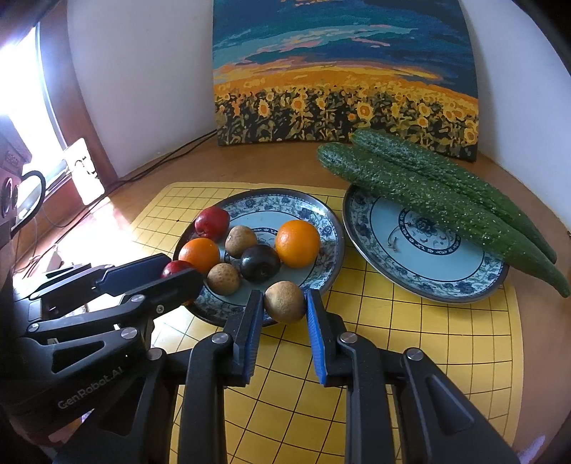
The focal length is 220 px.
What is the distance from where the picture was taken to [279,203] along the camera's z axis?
0.221 meters

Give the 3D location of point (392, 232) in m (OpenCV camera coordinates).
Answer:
(0.093, -0.006, 0.177)

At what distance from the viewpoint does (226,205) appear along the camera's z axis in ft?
0.735

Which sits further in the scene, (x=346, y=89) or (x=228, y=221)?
(x=346, y=89)

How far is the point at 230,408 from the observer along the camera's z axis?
10.5 centimetres

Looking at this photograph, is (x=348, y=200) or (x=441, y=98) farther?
(x=441, y=98)

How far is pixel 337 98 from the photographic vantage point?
29.7 centimetres

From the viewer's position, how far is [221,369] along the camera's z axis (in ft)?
0.216

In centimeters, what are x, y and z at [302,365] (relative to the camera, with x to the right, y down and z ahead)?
(1.0, 7.9, 12.2)

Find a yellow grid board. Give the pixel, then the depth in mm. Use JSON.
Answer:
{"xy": [410, 339], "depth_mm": 119}

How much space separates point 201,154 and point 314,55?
0.283 metres

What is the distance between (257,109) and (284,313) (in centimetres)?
36.0

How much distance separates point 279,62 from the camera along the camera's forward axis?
0.287m

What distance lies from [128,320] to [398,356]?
0.371 feet

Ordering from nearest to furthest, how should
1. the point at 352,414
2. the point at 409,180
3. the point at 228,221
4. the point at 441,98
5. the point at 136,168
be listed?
the point at 352,414
the point at 409,180
the point at 228,221
the point at 441,98
the point at 136,168

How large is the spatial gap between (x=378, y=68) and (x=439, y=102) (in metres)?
0.116

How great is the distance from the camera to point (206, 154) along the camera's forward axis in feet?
1.266

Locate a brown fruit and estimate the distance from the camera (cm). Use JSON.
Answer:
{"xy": [284, 302], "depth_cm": 11.0}

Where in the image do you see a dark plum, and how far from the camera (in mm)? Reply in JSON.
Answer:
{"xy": [259, 262], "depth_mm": 151}

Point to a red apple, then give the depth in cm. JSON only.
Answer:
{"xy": [212, 223], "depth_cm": 18.3}

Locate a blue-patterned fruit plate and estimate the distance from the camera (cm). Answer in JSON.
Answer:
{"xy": [314, 211], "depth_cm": 20.2}

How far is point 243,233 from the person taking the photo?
169 mm
